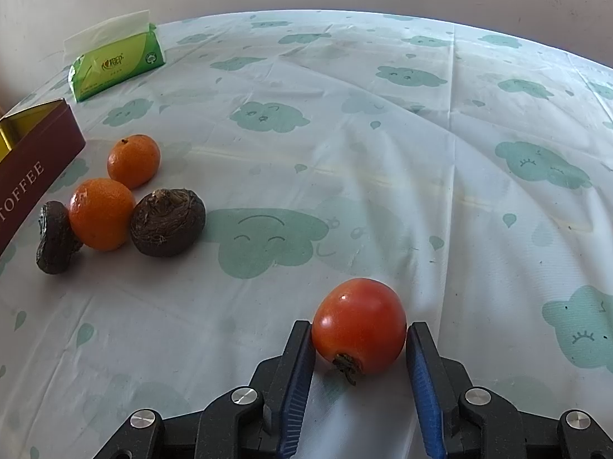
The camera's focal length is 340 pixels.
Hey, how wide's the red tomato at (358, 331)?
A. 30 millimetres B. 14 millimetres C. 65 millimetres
A. 30 millimetres

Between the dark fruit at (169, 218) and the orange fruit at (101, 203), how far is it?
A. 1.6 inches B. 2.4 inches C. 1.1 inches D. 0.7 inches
A. 1.6 inches

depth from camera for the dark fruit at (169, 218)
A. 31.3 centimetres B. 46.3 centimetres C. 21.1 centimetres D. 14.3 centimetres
D. 14.3 centimetres

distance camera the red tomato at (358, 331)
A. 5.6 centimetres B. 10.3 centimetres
B. 10.3 centimetres

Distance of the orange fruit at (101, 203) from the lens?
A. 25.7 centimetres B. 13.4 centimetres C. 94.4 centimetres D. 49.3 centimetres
B. 13.4 centimetres

